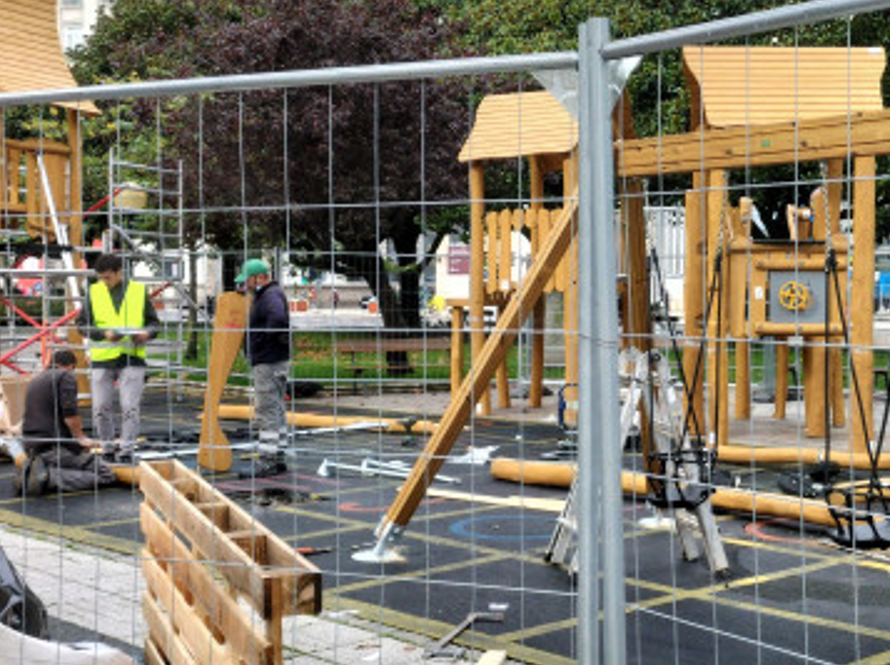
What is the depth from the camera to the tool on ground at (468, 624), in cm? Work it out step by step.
Edges: (425, 653), (507, 606)
True size across the view ≈ 42.5 cm
Size in pixels = √((507 − 425)² + (653 − 606)²) = 95 px
Focal length ≈ 1350 px
Depth = focal length × true size ÷ size in pixels = 1350 × 42.5 ÷ 95 = 603.9 cm
